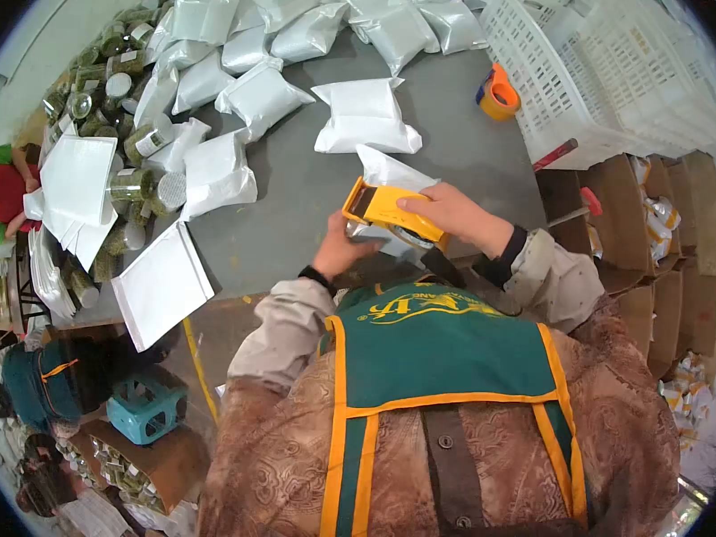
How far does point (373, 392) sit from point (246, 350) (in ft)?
0.750

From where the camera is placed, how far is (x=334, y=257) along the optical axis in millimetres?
441

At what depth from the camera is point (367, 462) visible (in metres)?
0.145

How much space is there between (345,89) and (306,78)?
18.5 centimetres

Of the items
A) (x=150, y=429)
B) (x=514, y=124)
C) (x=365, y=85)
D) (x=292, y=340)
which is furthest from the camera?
(x=150, y=429)

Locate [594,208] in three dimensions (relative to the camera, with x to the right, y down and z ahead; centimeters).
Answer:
(66.9, -16.9, 54.6)

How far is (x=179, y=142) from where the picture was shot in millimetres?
526

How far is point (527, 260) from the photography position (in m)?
0.282

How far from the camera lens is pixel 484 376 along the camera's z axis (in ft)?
0.593

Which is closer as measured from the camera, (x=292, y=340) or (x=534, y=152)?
(x=292, y=340)

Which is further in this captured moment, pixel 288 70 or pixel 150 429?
pixel 150 429

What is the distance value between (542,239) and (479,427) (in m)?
0.250

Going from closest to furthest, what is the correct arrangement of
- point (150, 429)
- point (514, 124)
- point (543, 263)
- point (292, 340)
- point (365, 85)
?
point (543, 263) < point (292, 340) < point (365, 85) < point (514, 124) < point (150, 429)

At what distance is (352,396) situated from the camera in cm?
19.4

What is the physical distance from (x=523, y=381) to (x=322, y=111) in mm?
662

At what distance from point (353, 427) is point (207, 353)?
4.602ft

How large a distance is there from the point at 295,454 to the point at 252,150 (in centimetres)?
65.4

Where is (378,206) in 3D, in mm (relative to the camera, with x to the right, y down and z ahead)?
(32, -93, 408)

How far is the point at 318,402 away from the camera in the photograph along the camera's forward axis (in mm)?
204

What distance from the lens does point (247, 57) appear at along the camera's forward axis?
52.2 centimetres

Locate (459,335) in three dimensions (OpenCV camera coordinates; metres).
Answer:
(0.088, 0.059, 0.223)

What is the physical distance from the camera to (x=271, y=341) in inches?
14.04

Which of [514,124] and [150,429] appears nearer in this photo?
[514,124]
